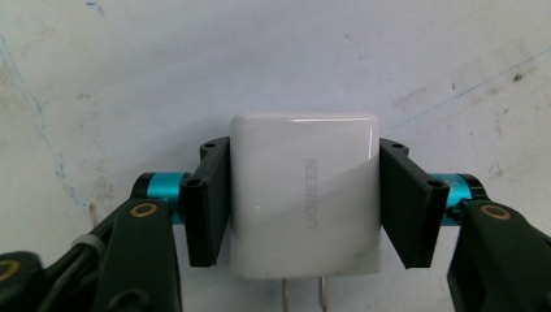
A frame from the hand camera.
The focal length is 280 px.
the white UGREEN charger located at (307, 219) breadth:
0.044 m
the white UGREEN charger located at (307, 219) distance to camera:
0.083 m
